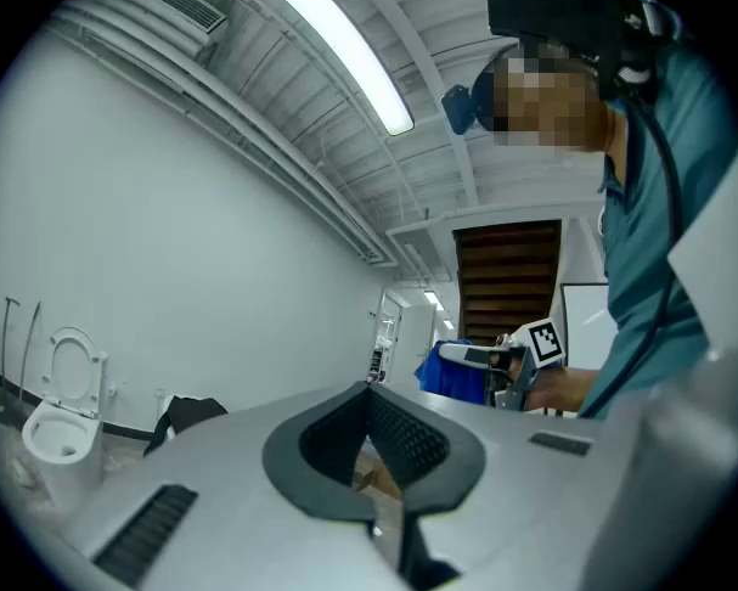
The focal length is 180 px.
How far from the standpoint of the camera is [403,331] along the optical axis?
346.2 centimetres

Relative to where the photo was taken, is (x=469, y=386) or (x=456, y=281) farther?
(x=456, y=281)

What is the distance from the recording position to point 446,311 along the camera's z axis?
3.855 meters

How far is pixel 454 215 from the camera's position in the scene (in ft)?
5.412

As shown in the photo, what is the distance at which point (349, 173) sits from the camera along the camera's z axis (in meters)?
1.713

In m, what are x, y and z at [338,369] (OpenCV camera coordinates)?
(-0.393, 0.963, 2.278)

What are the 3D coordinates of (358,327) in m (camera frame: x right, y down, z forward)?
(-0.157, 0.466, 2.612)

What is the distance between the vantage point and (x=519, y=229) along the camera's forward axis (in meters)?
1.652

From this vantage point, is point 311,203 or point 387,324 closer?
point 311,203

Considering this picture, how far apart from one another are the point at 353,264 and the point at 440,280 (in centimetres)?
151.8

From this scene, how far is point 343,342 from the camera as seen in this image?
7.775 feet

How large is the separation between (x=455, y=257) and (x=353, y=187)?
1.628 metres

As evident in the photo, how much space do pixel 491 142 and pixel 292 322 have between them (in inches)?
98.16

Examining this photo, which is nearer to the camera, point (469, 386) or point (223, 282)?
point (469, 386)

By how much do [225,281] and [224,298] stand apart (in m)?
0.140

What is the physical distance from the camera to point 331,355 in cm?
218.8

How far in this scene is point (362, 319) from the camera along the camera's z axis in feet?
8.862
